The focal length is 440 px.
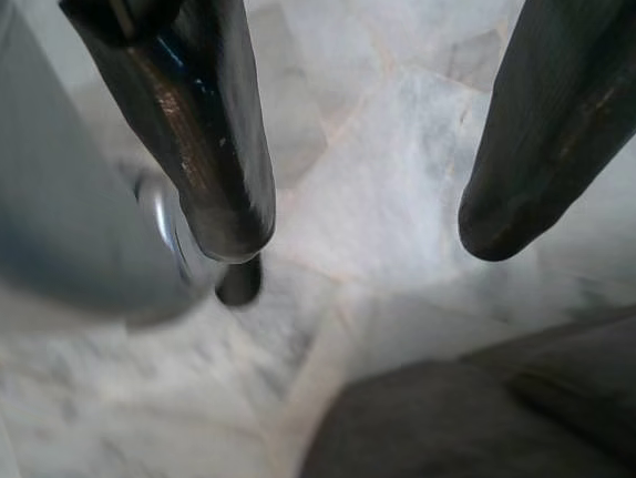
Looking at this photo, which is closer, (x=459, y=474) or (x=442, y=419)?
(x=459, y=474)

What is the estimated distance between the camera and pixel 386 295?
62.0 cm

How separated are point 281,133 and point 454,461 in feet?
1.52

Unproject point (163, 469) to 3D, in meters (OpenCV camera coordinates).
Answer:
(-0.213, 0.318, 0.599)

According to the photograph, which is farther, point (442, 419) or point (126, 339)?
point (126, 339)

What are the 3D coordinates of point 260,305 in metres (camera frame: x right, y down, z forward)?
(-0.079, 0.093, 0.610)

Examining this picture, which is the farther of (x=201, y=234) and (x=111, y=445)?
(x=111, y=445)

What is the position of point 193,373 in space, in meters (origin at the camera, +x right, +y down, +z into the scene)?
(-0.171, 0.185, 0.603)

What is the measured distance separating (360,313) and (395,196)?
17.3cm

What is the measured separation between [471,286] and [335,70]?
367 mm

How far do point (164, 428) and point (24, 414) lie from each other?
0.19m

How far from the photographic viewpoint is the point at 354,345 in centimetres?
61.5

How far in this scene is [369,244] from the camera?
0.62 m

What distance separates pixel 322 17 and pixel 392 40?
10.5 centimetres

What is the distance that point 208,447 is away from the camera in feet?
1.98

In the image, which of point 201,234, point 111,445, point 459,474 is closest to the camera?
point 201,234

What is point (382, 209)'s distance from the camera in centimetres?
62.2

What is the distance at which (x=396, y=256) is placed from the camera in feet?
2.04

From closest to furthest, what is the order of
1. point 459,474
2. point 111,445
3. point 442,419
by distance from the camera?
1. point 459,474
2. point 442,419
3. point 111,445

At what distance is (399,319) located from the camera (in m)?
0.62

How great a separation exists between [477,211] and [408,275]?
54.1 centimetres

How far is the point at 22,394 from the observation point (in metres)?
0.59

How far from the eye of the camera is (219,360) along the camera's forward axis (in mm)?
605
